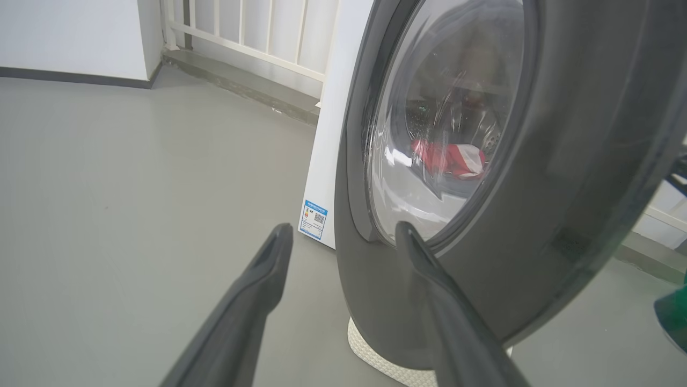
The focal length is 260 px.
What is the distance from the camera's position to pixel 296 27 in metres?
1.40

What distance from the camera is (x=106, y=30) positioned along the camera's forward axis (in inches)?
45.43

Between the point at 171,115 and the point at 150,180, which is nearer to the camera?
the point at 150,180

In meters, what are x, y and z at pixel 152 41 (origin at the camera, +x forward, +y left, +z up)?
(1.371, 1.040, 0.912)

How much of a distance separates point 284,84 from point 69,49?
1.04 meters

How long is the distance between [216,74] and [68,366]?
1545mm

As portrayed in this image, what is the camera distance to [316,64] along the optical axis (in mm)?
1463

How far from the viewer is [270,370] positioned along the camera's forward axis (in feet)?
1.60

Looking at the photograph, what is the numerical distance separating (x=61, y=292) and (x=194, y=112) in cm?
101.8

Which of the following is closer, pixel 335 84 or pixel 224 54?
pixel 335 84

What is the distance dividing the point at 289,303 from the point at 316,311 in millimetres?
66

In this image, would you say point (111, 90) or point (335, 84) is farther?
point (111, 90)

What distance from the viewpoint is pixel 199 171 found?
0.91m

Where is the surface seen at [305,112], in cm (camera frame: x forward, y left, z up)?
(140.0, 20.3, 51.3)

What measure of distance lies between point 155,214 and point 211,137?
51.1cm

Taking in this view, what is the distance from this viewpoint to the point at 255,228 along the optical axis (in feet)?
2.50

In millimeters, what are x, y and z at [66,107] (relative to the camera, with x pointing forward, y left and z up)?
(1026, 1153, 422)

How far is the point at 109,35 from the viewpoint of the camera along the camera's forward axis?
116.8 centimetres

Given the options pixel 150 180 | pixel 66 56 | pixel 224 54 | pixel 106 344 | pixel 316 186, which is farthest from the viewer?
pixel 224 54

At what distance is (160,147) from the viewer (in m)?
0.97

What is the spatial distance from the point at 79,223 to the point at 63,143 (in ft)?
1.50

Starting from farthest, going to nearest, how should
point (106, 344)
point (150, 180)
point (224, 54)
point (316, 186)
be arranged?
point (224, 54) > point (150, 180) > point (316, 186) > point (106, 344)

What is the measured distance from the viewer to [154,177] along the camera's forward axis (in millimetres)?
823
